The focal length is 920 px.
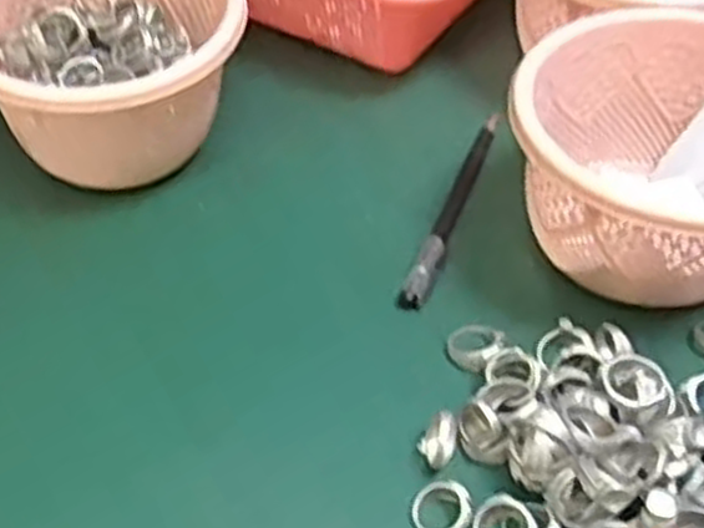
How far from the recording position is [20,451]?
379mm

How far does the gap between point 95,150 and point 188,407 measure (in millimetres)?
153

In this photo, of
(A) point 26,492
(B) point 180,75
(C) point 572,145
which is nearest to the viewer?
(A) point 26,492

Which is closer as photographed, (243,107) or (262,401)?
(262,401)

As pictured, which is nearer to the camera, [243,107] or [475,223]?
[475,223]

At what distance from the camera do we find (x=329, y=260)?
46.8 centimetres

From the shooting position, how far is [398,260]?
48.0cm

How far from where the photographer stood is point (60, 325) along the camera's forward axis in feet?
1.349

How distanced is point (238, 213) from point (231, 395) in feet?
0.390

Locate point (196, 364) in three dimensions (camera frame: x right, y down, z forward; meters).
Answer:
(-0.071, 0.046, 0.412)

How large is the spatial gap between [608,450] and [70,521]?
0.223 meters

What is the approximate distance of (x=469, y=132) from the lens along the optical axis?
0.552 meters

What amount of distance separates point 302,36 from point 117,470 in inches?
12.99

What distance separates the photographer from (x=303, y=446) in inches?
15.94

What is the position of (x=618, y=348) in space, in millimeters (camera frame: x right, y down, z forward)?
(119, 39, 430)

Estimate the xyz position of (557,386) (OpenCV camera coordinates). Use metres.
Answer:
(0.090, 0.055, 0.416)

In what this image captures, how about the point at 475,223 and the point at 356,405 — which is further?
the point at 475,223

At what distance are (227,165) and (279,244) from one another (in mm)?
71

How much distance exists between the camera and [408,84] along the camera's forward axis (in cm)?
58.8

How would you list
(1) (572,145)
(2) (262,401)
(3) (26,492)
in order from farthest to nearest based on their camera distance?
(1) (572,145)
(2) (262,401)
(3) (26,492)

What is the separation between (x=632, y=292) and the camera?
44.7 centimetres

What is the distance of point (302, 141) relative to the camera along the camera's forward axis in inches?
21.05

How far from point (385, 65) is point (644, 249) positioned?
226 millimetres
